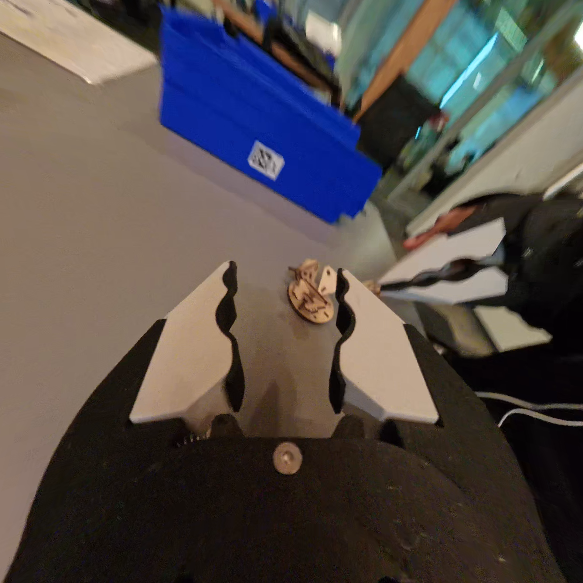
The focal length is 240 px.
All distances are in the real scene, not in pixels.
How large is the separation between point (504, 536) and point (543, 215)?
22.4 cm

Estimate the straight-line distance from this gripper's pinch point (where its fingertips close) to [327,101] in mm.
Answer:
2564

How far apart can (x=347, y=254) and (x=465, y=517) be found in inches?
12.97

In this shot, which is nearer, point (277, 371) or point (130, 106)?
point (277, 371)

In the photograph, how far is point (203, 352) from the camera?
79mm

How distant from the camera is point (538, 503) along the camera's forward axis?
20.1 cm

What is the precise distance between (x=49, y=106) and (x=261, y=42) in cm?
134.9

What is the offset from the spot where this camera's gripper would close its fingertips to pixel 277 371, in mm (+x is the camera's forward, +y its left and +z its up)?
(28, 10, -73)

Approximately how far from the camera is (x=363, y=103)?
221.2 centimetres

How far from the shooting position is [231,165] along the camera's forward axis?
13.09 inches

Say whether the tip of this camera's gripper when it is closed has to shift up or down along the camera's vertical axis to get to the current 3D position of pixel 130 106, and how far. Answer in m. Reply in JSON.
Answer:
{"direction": "up", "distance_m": 0.206}

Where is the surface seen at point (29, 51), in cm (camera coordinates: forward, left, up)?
(25.4, 27.2, 25.0)

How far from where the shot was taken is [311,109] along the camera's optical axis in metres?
0.437

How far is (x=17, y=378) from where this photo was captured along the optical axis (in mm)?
110

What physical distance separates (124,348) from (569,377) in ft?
1.333

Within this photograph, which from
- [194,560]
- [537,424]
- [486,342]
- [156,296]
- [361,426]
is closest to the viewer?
[194,560]

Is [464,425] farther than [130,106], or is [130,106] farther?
[130,106]

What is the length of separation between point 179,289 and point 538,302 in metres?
0.310

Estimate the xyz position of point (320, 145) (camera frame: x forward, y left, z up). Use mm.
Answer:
(298, -35, 178)

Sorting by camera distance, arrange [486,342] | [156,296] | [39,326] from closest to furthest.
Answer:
[39,326] < [156,296] < [486,342]

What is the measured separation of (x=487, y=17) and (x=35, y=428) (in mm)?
6556

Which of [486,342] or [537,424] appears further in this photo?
[486,342]

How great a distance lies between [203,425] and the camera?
0.065 meters

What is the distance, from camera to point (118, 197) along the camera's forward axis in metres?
0.201

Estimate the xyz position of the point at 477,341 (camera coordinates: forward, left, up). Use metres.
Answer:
(2.240, -1.706, -0.457)

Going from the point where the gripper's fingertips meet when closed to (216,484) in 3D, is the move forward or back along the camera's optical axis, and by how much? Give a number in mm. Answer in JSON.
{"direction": "back", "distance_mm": 106}

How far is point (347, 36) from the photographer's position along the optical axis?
474.4 cm
